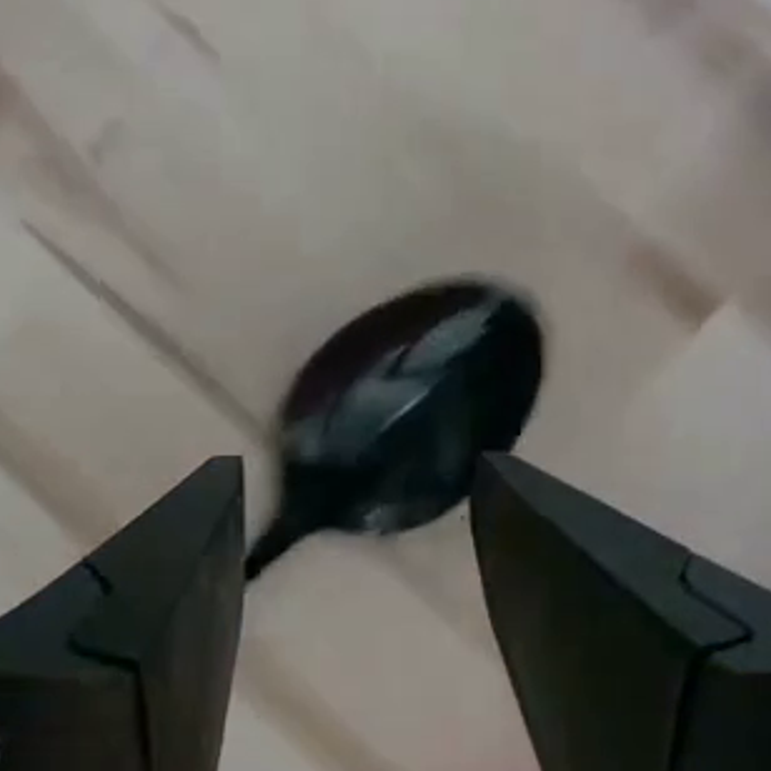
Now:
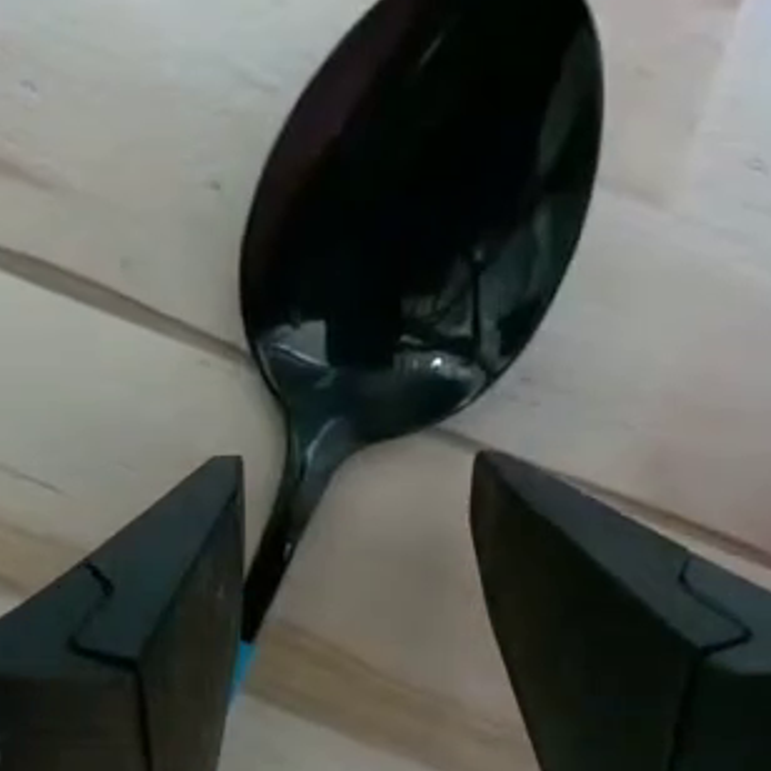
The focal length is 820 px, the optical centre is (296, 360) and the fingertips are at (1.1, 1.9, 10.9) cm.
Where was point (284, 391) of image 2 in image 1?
[289, 464]
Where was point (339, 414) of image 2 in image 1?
[322, 481]
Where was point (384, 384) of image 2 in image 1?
[359, 464]
